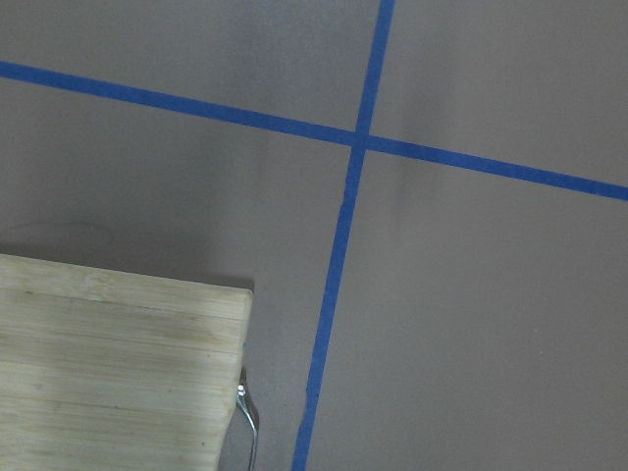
From the camera, how far is point (361, 276)? 12.8 inches
How far is point (555, 131) from where the picture was taken? 13.3 inches
Give me the depth of point (503, 185). 13.2 inches
what is distance of point (450, 95) to the camera 12.9 inches
Guess how far point (98, 205) is from the lens. 12.0 inches
